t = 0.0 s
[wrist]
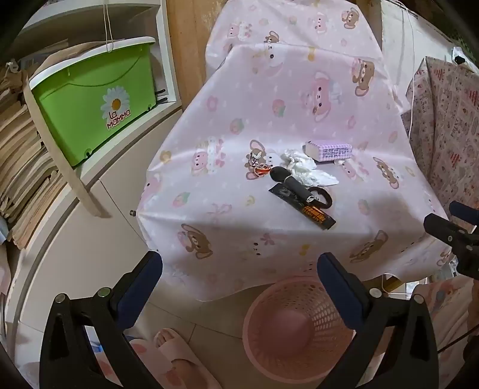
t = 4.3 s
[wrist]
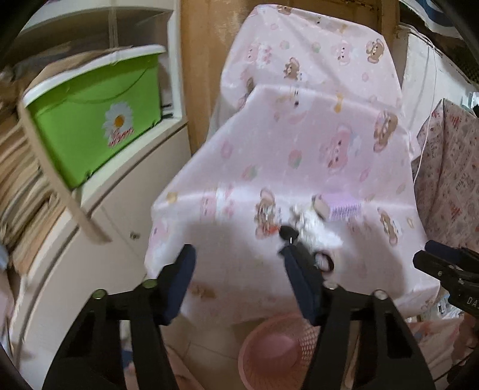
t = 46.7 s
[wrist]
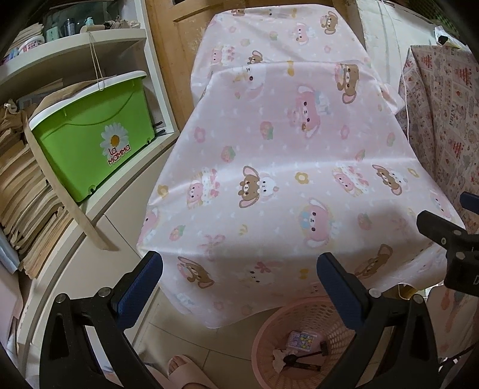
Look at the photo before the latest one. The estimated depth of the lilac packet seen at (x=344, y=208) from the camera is 11 inches.
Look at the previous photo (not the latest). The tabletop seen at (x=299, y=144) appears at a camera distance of 11 inches.
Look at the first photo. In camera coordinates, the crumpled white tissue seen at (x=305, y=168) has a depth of 10 inches.
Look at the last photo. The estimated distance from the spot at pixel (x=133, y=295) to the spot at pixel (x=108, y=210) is 17 inches.
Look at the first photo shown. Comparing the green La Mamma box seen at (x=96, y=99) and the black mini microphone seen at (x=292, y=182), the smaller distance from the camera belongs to the black mini microphone.
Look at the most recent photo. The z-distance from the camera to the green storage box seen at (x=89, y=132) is 13 inches.
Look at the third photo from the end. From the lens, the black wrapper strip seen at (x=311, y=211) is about 8 inches away.
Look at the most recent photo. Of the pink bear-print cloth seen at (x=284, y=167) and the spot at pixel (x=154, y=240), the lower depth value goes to the spot at pixel (x=154, y=240).
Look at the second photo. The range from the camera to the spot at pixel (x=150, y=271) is 9 inches.
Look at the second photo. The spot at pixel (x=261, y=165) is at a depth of 12 inches.
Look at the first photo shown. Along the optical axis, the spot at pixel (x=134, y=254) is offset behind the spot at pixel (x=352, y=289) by 18 inches.
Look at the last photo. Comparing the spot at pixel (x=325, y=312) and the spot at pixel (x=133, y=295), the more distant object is the spot at pixel (x=325, y=312).
